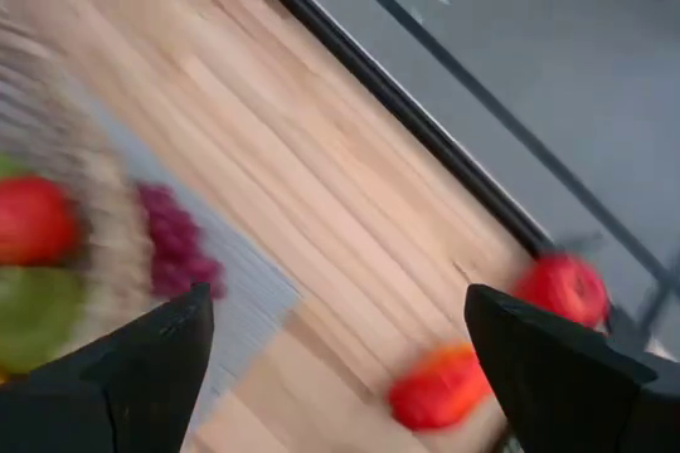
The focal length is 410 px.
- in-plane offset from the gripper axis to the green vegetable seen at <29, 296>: left by 22.8 cm; down by 10.5 cm
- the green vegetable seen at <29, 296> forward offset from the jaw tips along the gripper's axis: 18.0 cm
